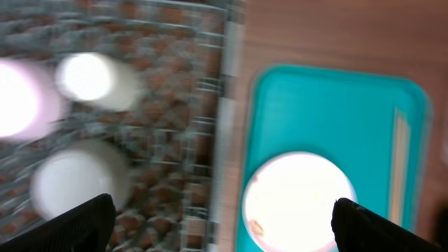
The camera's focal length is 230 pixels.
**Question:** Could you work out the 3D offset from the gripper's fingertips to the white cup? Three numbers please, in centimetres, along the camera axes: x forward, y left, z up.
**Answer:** 16.4, 15.1, 9.0

